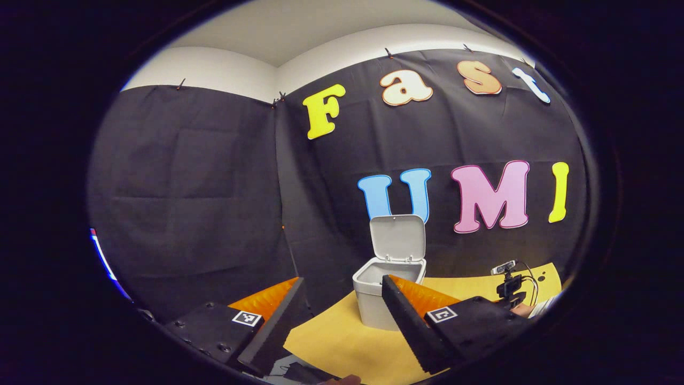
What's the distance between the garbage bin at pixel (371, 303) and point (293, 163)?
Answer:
0.89 m.
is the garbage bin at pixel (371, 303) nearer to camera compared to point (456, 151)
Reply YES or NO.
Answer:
YES.
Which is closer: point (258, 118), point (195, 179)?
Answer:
Point (195, 179).
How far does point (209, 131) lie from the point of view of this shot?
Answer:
0.65 m.
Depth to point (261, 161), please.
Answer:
0.89 m.
